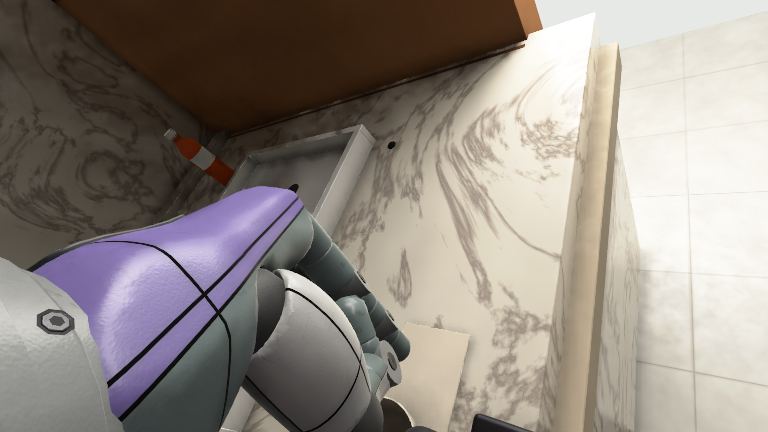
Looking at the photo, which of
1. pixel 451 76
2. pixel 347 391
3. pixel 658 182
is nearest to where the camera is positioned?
pixel 347 391

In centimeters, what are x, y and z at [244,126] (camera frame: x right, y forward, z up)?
(-53.8, 140.9, 34.5)

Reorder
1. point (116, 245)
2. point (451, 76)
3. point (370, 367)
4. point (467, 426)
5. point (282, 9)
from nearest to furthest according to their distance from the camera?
point (116, 245) < point (370, 367) < point (467, 426) < point (451, 76) < point (282, 9)

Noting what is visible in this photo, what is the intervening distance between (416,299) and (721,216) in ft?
4.004

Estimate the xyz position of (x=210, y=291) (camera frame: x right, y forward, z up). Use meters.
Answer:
(-0.032, 0.068, -0.014)

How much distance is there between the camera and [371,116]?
926mm

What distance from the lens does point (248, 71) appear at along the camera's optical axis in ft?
3.685

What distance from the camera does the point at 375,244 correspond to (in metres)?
0.653

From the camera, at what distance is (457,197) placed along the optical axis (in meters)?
0.607

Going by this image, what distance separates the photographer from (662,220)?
126.2 cm

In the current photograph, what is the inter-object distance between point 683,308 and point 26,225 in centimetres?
199.0

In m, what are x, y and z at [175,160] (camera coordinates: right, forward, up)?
(-0.814, 1.425, 0.217)

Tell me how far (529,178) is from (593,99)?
0.756ft

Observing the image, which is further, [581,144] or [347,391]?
[581,144]

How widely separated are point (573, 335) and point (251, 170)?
95.7 cm

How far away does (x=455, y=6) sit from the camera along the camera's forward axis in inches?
28.92

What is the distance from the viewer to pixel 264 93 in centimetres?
119.0

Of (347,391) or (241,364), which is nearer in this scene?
(241,364)

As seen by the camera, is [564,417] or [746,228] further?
[746,228]

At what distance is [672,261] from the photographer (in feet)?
3.864

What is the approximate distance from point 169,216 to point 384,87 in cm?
91.1

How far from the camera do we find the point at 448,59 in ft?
2.773

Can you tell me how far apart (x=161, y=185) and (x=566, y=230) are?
1.420m
